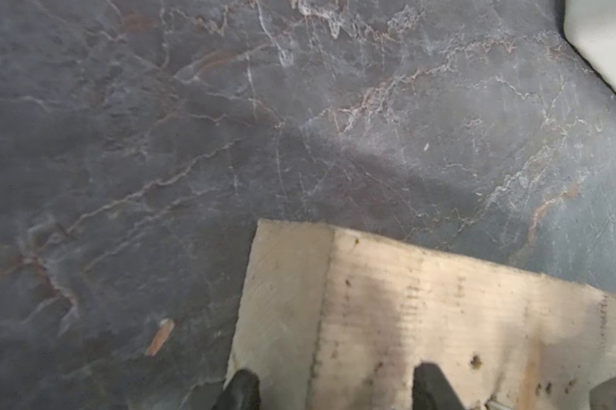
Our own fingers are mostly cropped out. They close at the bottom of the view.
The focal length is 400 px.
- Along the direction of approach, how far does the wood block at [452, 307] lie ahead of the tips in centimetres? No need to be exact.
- 3 centimeters
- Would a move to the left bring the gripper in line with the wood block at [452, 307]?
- Nope
